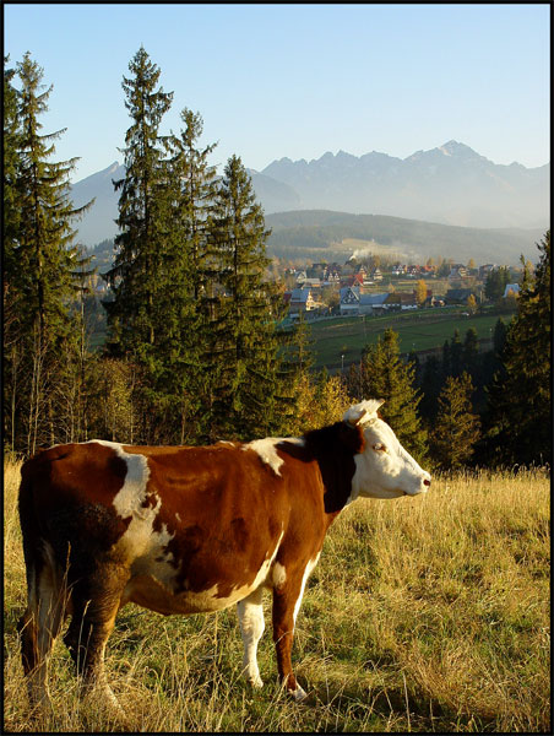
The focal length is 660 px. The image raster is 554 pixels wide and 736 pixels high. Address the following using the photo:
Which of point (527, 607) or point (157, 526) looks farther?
point (527, 607)

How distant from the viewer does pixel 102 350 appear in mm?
36938

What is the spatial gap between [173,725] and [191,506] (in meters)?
1.39

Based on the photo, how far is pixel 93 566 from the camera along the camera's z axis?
447 cm

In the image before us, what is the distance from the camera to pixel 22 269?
102 ft

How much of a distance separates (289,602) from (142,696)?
1.36m

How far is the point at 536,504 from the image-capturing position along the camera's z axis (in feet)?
33.0

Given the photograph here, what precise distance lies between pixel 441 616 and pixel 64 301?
29592 mm

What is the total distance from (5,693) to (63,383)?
23.9m

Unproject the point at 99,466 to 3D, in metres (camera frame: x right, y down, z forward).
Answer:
(-1.24, 0.69, 4.62)

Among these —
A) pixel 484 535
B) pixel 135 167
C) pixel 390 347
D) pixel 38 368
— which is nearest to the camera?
pixel 484 535

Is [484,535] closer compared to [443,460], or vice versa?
[484,535]

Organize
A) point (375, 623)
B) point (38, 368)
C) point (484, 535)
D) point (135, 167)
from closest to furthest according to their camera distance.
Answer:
point (375, 623), point (484, 535), point (38, 368), point (135, 167)

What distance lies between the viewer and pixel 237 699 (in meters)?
5.04

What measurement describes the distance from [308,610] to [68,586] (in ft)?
9.34

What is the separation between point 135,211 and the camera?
3531cm

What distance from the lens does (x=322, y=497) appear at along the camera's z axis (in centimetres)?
566

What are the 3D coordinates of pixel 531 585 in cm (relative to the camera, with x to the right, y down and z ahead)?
(282, 241, 732)

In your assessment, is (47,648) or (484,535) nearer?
(47,648)

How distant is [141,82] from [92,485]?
35894mm

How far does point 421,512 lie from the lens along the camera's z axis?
9.37 m

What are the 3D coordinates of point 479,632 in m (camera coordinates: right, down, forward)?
(1.92, 2.50, 6.25)

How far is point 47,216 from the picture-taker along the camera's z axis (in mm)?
31719
